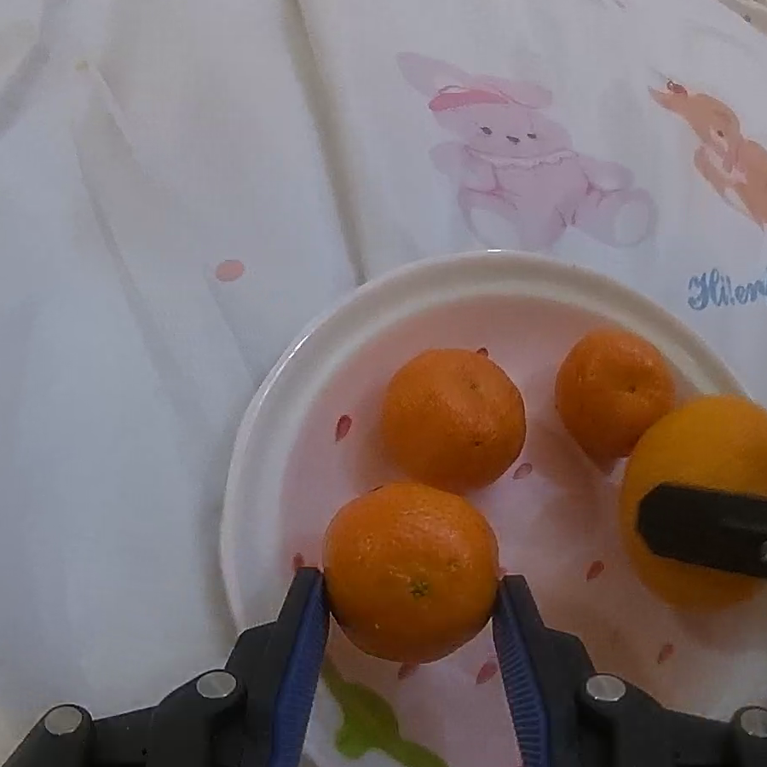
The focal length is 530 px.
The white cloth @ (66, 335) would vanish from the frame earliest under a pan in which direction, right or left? right
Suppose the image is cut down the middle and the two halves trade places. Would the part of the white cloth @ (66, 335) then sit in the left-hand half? no
